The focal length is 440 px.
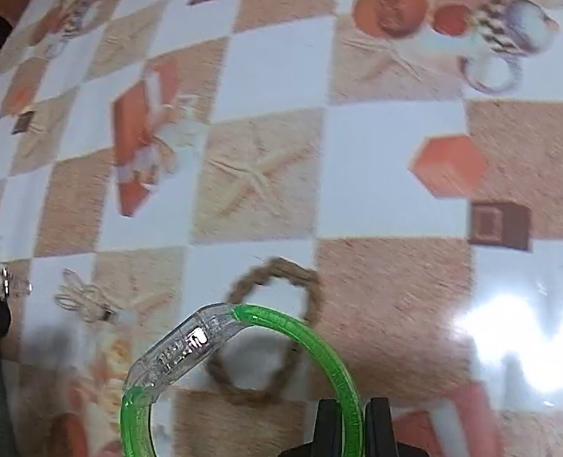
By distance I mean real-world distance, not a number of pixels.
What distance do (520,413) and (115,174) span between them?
0.773 feet

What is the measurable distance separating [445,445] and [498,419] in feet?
0.072

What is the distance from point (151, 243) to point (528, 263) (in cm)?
17.2

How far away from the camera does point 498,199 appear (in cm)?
15.8

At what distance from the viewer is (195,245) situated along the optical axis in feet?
0.664

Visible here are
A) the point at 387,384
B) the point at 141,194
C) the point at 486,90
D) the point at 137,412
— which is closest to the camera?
the point at 137,412

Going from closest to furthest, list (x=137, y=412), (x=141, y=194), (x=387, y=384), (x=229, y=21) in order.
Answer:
(x=137, y=412) → (x=387, y=384) → (x=141, y=194) → (x=229, y=21)

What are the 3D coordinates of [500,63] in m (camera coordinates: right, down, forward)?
(0.098, -0.083, 0.177)

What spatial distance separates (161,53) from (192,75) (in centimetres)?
4.3

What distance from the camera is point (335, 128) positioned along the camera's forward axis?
0.640 feet

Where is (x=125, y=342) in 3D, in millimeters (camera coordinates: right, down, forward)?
(-78, 53, 201)

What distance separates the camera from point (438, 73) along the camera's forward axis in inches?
7.35

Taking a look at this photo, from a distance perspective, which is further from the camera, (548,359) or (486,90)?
(486,90)

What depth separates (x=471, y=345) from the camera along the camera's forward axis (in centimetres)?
14.4

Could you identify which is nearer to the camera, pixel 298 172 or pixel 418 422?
pixel 418 422

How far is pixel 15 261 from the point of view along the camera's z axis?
0.258m

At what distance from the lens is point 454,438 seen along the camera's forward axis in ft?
0.442

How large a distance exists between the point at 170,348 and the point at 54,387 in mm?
133

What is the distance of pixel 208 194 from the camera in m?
0.209

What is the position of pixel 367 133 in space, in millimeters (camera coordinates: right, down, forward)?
(37, -43, 188)

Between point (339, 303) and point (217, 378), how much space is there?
0.062m

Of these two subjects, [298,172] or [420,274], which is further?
[298,172]

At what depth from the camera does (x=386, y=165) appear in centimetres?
18.0
